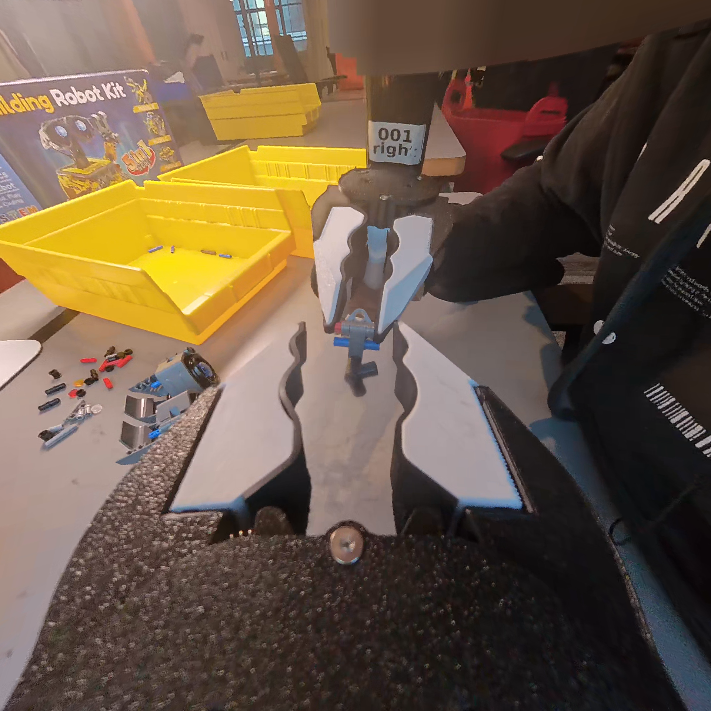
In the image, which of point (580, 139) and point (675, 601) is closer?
point (675, 601)

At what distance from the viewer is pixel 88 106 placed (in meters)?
0.467

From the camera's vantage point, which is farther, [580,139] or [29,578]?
[580,139]

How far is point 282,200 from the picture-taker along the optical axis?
393 mm

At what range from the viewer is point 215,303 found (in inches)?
12.48

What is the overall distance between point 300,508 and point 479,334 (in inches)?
9.46

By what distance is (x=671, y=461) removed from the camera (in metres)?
0.159

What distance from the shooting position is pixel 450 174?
603mm

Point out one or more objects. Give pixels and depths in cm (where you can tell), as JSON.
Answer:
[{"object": "robot kit box", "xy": [77, 127], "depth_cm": 46.5}, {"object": "grey motor assembly", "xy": [165, 400]}, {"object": "small grey brick assembly", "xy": [355, 339], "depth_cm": 14.7}, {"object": "grey table", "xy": [346, 442], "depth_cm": 24.0}]

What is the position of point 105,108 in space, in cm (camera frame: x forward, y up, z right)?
(48.3, 40.0, -40.5)

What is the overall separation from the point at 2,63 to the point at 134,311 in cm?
42.4

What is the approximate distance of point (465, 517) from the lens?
0.205 feet

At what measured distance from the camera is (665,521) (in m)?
0.159

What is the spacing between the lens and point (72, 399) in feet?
0.963

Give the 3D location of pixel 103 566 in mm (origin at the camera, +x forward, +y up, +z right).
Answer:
(52, -37, -44)

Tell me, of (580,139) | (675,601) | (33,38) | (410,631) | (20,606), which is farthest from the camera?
(33,38)

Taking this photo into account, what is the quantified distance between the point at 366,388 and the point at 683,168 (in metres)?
0.248

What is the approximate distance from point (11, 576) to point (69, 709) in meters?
0.260
